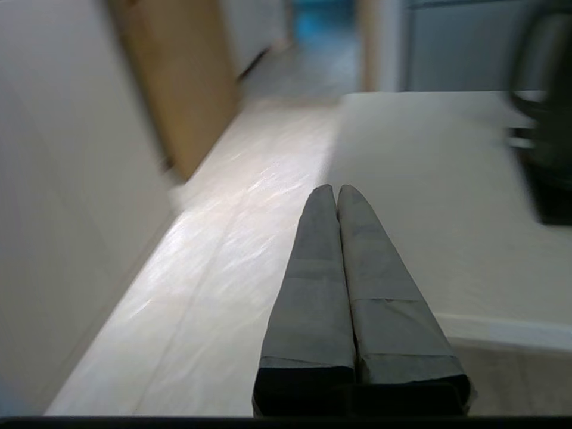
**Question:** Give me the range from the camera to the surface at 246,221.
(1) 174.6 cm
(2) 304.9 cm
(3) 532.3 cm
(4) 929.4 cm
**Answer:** 1

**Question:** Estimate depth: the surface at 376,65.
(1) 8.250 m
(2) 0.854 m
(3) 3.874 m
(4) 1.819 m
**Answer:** 4

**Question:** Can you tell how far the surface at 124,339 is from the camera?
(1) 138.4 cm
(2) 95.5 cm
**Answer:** 1

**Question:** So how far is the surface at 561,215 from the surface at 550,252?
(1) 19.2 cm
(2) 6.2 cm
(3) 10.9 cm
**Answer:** 2

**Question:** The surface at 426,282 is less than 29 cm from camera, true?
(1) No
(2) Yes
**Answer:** 1

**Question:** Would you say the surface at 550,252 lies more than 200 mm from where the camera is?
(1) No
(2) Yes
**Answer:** 2

